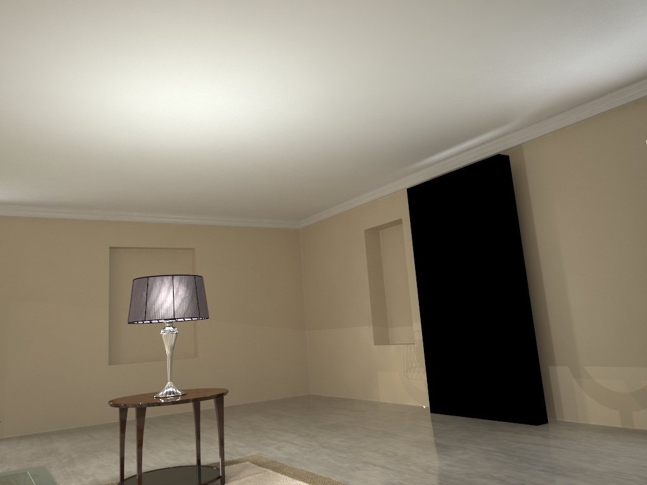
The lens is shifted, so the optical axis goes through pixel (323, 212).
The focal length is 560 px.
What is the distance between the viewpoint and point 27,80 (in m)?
3.29

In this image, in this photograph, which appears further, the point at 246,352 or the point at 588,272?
the point at 246,352

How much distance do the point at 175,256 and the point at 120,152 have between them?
2630mm

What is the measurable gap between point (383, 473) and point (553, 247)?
2.32 meters

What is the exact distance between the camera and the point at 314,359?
24.3 feet

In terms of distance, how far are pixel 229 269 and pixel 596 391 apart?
14.8 ft

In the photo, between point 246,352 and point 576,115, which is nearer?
point 576,115

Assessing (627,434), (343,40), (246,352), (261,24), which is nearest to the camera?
(261,24)

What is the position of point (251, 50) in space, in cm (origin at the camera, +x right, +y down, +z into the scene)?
(-40, -91, 312)

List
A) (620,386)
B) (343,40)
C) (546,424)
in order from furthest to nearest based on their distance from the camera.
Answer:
1. (546,424)
2. (620,386)
3. (343,40)

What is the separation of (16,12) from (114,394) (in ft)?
15.4

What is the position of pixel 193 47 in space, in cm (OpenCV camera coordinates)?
(-71, -90, 305)

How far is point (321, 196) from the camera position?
21.7 feet

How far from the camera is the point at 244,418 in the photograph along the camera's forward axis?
569 centimetres

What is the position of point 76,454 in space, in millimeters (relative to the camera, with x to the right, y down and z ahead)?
(-1945, 1907, 4411)

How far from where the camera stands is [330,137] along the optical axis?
4627 millimetres

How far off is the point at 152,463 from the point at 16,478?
1.46m

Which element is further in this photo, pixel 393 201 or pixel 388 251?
pixel 388 251

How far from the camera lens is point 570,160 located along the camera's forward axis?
438cm

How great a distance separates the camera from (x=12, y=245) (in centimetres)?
596

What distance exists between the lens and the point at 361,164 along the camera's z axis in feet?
17.8

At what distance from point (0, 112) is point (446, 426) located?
3.97 m

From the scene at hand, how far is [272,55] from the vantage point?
10.5 ft
